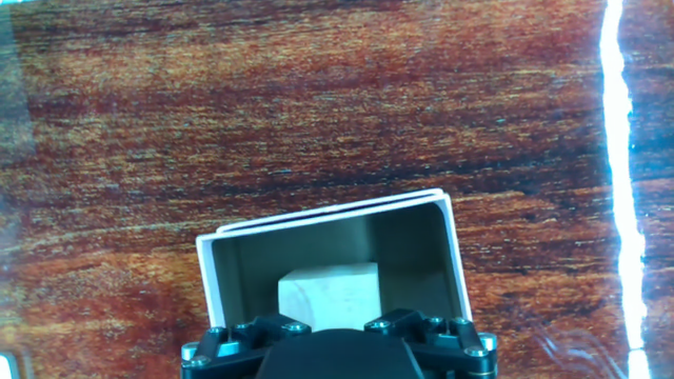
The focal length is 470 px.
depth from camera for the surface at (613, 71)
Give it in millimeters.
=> 338
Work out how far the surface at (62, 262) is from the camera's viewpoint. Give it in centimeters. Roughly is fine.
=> 36
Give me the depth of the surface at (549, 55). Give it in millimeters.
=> 340
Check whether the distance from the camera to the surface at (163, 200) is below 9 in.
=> no
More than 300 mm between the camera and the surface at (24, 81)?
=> yes
